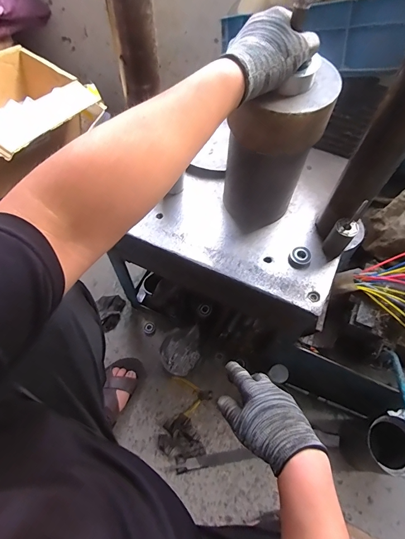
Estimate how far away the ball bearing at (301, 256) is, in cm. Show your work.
Opposite edges: (288, 258), (311, 258)
True size ≈ 4.2 cm
Size in pixels = 311 − 288 = 23 px
Focal length ≈ 330 px
Depth = focal length × true size ÷ size in pixels = 330 × 4.2 ÷ 23 = 60.3 cm
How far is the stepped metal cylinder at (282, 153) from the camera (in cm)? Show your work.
Opposite edges: (323, 57), (241, 229)
True size ≈ 31.8 cm
Size in pixels = √((323 − 241)² + (229 − 57)²) = 191 px
Depth = focal length × true size ÷ size in pixels = 330 × 31.8 ÷ 191 = 54.9 cm
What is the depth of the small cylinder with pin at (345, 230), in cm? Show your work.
Opposite edges: (368, 200), (325, 256)
True size ≈ 12.0 cm
Size in pixels = √((368 − 325)² + (256 − 200)²) = 71 px
Depth = focal length × true size ÷ size in pixels = 330 × 12.0 ÷ 71 = 55.8 cm
